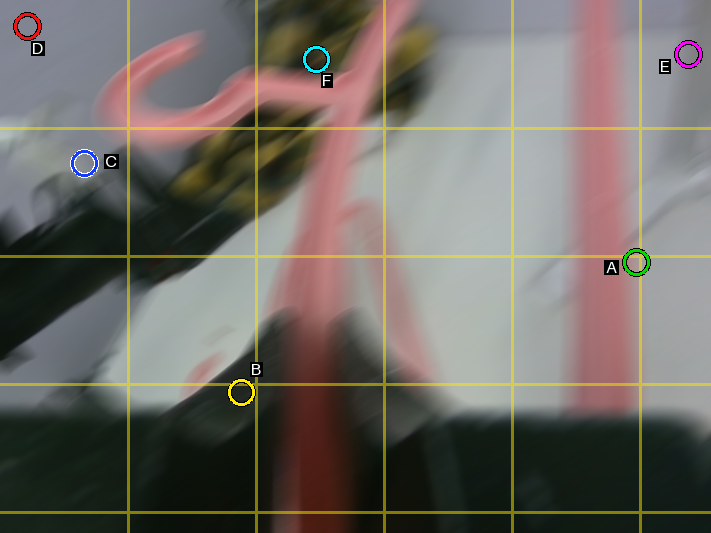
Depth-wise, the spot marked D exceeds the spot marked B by 51 centimeters.
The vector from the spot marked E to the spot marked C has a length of 73 centimeters.
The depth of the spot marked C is 69 centimeters.
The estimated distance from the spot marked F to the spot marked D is 38 centimeters.
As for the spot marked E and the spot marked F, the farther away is the spot marked F.
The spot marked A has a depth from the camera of 49 centimeters.
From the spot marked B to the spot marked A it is 50 centimeters.
